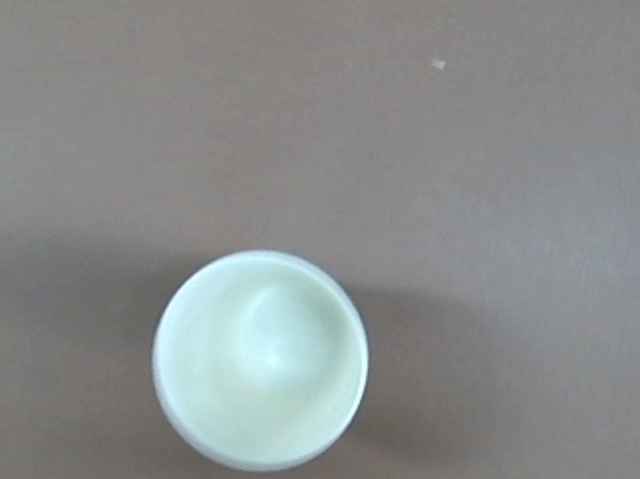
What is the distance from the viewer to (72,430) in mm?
365

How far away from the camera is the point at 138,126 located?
368 mm

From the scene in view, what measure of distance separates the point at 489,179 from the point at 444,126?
3.2cm

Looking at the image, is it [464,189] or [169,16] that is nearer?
[464,189]

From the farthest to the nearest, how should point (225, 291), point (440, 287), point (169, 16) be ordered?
point (169, 16), point (440, 287), point (225, 291)

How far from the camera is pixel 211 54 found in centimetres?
36.5

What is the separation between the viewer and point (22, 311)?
0.37 metres

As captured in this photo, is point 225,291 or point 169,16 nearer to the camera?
point 225,291

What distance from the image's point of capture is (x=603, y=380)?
333 millimetres

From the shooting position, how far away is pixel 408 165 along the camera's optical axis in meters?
0.35

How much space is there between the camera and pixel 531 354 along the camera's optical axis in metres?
0.34

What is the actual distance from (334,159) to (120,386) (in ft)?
0.48

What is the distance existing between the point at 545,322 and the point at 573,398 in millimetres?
35

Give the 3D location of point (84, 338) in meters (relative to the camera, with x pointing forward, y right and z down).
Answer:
(0.366, -0.113, 0.048)

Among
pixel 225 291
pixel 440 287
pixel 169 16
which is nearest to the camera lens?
pixel 225 291

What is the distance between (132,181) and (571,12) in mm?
214

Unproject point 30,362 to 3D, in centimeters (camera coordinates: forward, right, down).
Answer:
(37.0, -14.0, 6.0)

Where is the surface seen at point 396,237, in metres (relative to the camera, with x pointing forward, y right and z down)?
(0.348, 0.035, -0.001)

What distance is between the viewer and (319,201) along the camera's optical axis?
13.94 inches

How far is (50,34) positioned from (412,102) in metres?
0.18

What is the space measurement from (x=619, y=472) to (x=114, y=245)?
9.90 inches

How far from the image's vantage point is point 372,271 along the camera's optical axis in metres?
0.35

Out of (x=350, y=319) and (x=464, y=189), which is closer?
(x=350, y=319)
